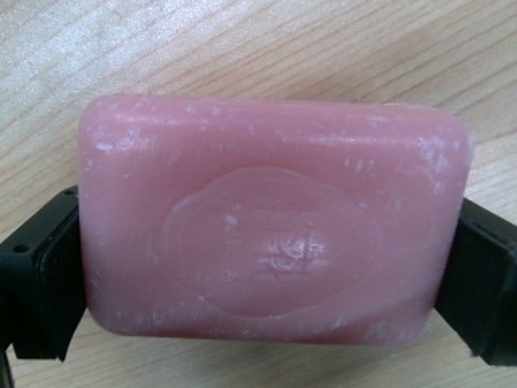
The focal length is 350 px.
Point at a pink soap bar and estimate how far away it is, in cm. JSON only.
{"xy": [270, 207], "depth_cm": 6.4}
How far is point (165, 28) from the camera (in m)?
0.085
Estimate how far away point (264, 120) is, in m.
0.060
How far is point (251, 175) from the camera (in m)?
0.062
